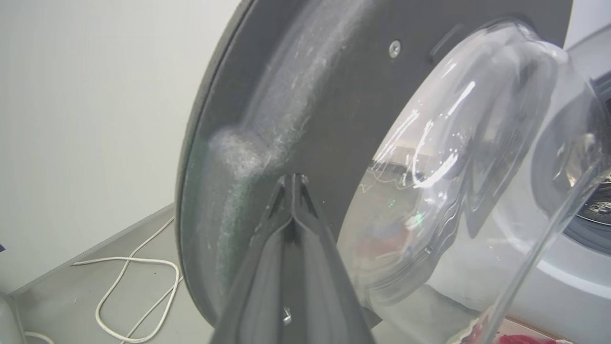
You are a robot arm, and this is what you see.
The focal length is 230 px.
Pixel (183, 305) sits 62 centimeters from the camera.
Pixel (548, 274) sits 43 centimeters from the camera.
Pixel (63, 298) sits 62 centimeters from the camera.
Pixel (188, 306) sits 61 centimeters from the camera.
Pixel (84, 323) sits 57 centimeters from the camera.
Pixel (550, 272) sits 43 centimeters from the camera.
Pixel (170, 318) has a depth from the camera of 59 centimeters.
